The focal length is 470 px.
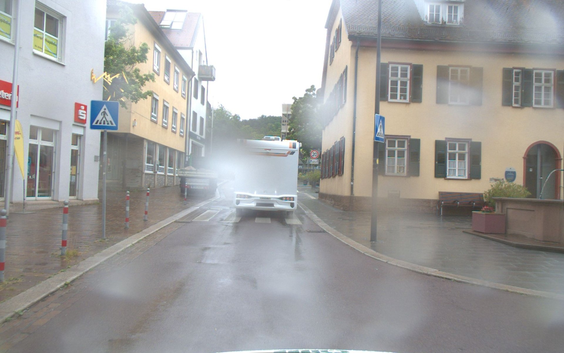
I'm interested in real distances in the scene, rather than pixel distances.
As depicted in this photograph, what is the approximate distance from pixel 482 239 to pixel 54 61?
48.4ft

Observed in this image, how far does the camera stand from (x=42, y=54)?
15.6 meters

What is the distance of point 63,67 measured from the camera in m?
16.4

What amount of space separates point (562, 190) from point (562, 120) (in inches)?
113

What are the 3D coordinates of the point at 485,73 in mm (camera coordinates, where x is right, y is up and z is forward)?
(8662, 4148, 20646)

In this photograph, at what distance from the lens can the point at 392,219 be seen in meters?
19.7

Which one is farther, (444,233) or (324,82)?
(324,82)

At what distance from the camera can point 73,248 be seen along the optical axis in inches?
322

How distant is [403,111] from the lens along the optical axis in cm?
2054

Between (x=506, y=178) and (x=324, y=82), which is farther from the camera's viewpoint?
(x=324, y=82)

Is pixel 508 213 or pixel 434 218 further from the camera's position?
pixel 434 218

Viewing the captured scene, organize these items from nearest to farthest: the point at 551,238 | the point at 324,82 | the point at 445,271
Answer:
the point at 445,271, the point at 551,238, the point at 324,82

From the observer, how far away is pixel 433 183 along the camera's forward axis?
20414mm

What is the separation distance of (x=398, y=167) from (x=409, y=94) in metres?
3.07

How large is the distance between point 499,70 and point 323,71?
497 inches

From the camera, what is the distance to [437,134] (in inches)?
809

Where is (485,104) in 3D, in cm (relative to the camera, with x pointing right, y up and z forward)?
(864, 287, 2061)

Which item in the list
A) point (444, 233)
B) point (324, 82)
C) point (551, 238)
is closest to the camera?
point (551, 238)

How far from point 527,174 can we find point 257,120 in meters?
16.1

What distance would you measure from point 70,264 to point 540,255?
859 centimetres

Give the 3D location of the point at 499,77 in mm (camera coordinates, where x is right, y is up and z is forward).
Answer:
(9274, 3971, 20647)

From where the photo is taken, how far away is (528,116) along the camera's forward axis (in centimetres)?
2063

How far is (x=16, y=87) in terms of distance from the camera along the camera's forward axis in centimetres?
1235
